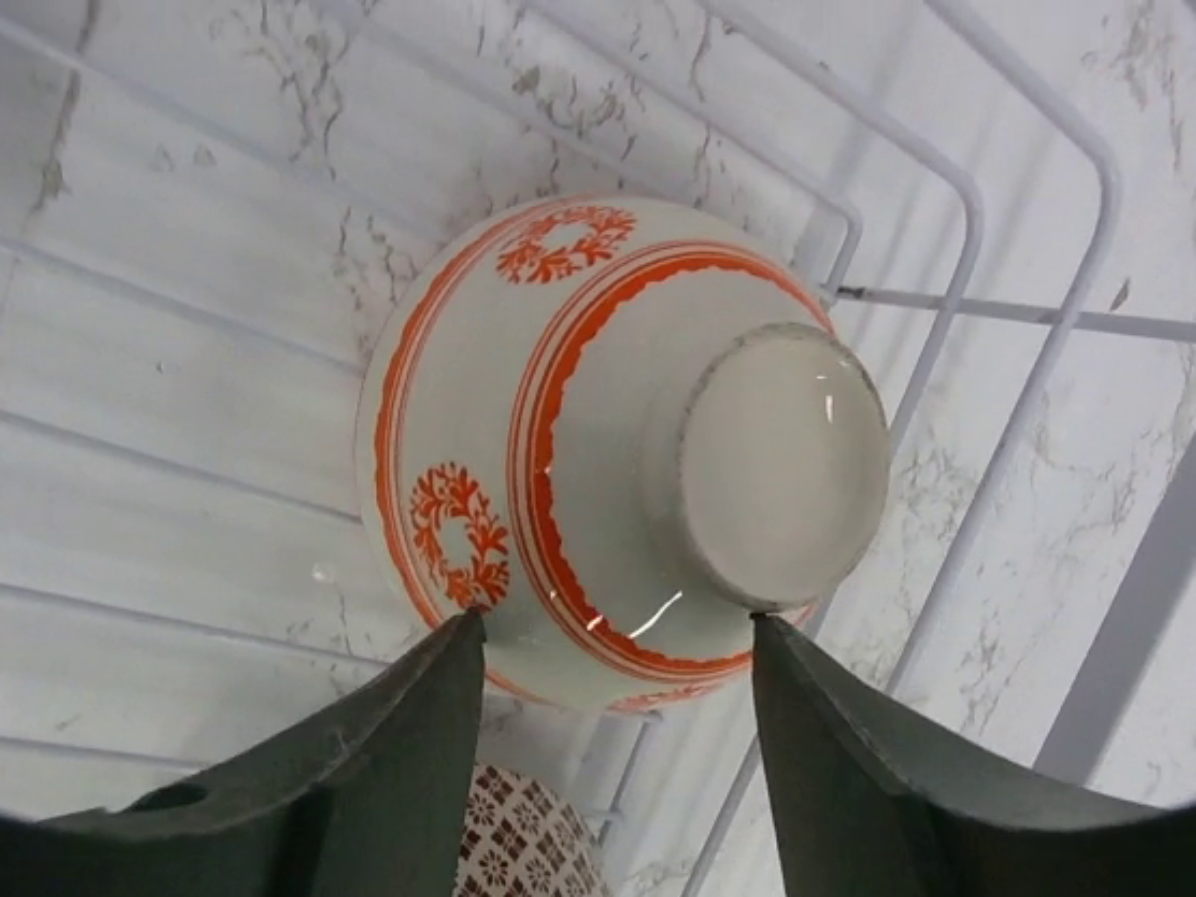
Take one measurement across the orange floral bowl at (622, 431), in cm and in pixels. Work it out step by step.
Actual size ≈ 9.3 cm
Edge pixels: (431, 626), (785, 271)
Size in the image = √((785 - 431)² + (626 - 271)²) = 501 px
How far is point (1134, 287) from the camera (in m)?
0.28
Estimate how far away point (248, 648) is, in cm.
19.5
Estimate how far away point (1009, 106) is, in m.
0.24
